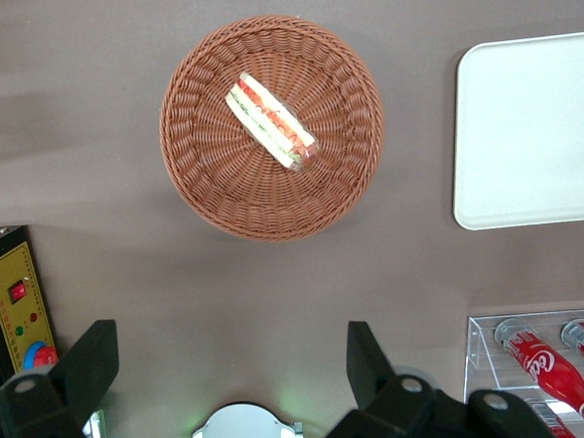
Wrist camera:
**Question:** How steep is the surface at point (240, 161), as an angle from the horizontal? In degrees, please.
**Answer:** 1

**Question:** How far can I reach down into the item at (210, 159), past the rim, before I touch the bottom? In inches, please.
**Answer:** 1.8

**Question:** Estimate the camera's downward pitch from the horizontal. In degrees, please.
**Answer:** 71

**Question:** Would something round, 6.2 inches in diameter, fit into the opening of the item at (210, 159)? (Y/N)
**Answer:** Y

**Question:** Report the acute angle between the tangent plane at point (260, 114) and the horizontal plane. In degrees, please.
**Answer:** 40

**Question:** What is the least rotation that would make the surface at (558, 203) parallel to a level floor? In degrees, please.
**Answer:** 1

